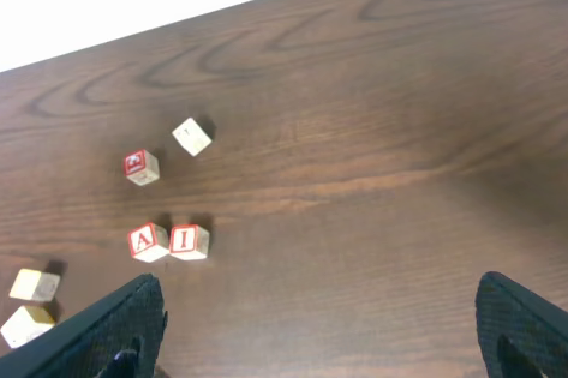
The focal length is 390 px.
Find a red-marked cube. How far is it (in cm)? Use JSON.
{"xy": [141, 162], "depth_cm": 47.4}
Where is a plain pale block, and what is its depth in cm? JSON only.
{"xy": [193, 139], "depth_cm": 47.4}
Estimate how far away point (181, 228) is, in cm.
42.1
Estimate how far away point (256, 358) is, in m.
0.379
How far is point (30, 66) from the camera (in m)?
0.649
